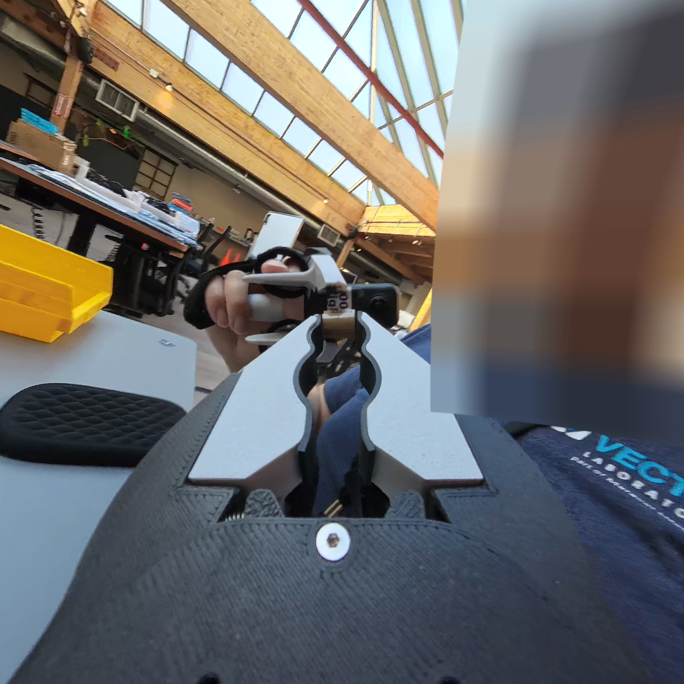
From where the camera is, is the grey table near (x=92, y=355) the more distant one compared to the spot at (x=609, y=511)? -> Yes.
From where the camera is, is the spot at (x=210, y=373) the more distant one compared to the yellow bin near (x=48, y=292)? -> Yes.
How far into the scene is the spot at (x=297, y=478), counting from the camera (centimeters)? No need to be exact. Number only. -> 7
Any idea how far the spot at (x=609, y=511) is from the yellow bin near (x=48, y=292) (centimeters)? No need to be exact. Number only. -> 65
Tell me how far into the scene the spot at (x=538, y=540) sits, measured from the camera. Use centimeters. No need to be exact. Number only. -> 5
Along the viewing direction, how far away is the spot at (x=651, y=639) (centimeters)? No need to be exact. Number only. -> 13
